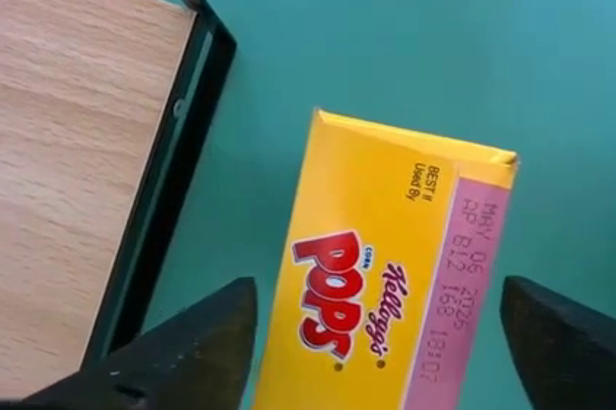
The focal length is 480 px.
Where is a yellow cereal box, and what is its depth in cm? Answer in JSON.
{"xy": [402, 190], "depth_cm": 9.2}
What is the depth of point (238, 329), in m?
0.09
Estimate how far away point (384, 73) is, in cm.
21.2
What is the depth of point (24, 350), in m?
0.17
